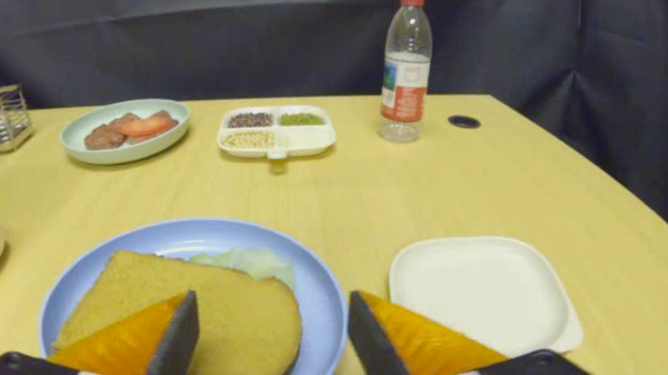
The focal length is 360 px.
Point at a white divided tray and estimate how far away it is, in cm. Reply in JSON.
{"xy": [292, 139], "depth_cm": 48.9}
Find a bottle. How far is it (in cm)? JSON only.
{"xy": [406, 40], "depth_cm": 43.7}
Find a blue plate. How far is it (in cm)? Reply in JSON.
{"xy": [182, 237], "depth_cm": 28.7}
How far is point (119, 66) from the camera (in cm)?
75.1
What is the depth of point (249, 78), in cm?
79.4
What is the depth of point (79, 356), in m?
0.079
